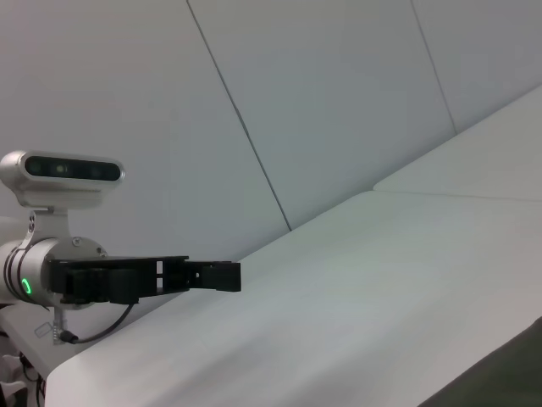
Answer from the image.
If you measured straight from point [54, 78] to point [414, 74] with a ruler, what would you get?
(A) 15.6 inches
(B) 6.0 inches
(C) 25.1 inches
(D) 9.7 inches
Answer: (C)
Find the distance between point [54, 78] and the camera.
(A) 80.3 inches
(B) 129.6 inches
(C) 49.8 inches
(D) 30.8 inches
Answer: (D)
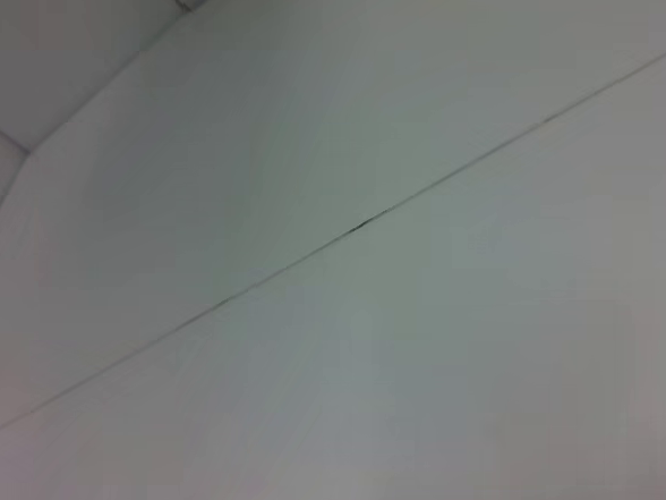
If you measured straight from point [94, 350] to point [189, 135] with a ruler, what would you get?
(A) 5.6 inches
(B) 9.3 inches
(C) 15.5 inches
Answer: (B)
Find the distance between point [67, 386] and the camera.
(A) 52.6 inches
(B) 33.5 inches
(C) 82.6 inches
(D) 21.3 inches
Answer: (D)
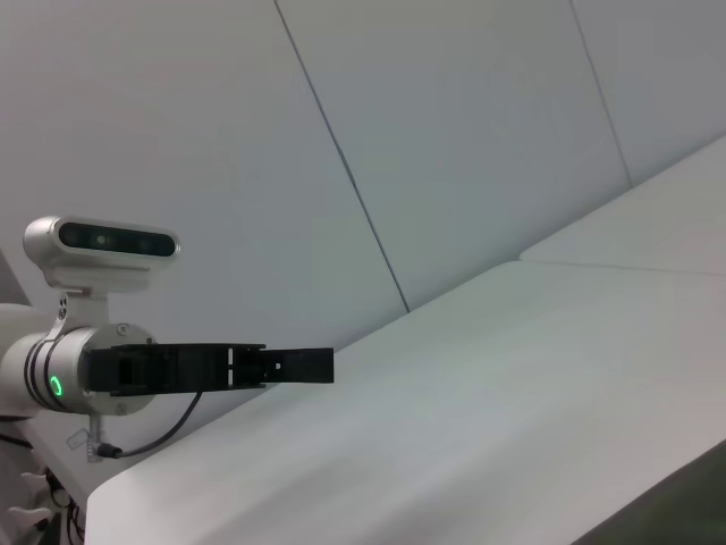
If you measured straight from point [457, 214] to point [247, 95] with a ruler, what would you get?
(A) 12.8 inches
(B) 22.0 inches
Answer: (A)
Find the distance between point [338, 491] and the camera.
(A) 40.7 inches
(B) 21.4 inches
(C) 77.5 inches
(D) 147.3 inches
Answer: (B)
